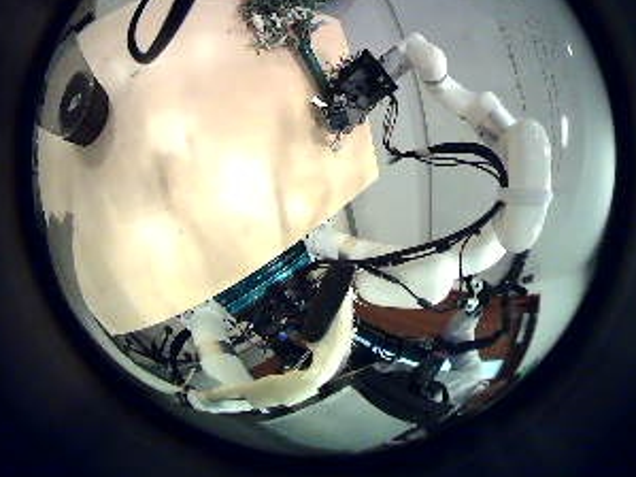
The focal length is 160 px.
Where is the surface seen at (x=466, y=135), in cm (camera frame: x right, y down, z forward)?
(84.8, -45.6, 54.7)

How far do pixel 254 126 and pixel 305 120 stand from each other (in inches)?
6.04

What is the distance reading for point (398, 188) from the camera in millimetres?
1106

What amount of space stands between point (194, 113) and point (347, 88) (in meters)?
0.38

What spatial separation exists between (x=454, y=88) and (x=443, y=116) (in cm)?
64.4

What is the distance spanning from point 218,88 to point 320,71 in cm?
28.0

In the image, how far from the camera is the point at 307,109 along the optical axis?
0.34 metres

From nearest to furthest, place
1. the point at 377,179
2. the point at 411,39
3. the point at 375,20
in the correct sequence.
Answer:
the point at 411,39 → the point at 375,20 → the point at 377,179

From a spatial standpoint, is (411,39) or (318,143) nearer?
(411,39)

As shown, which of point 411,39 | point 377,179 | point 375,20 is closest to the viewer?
point 411,39

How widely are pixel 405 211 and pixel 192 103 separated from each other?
1398 mm

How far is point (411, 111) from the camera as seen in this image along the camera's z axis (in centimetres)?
66.1

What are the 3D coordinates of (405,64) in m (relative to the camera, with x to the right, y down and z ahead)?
(0.215, -0.370, 0.187)

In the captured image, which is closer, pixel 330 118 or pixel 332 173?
pixel 330 118

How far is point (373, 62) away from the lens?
0.668ft

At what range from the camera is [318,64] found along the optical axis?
25.1cm

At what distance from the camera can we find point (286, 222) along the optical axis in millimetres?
432

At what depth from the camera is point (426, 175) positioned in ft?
2.93

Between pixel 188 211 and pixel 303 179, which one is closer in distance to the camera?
pixel 188 211

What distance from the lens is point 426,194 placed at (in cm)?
98.5

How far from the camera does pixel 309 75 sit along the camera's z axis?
0.972ft

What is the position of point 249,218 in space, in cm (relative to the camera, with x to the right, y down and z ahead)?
(-15.6, -3.8, 36.3)

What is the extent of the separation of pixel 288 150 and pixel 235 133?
14.1 cm
